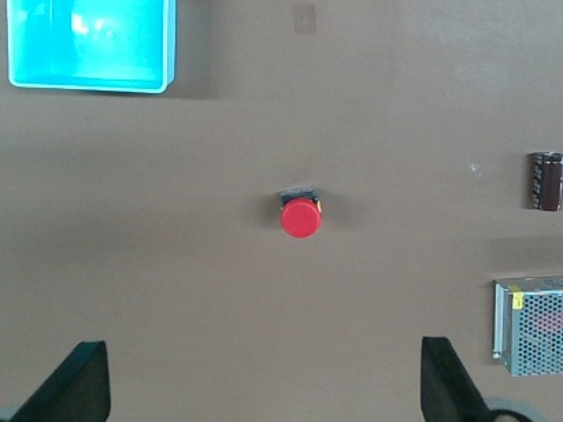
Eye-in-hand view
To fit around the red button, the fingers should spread 3.8 centimeters.
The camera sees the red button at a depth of 51.0 centimeters.
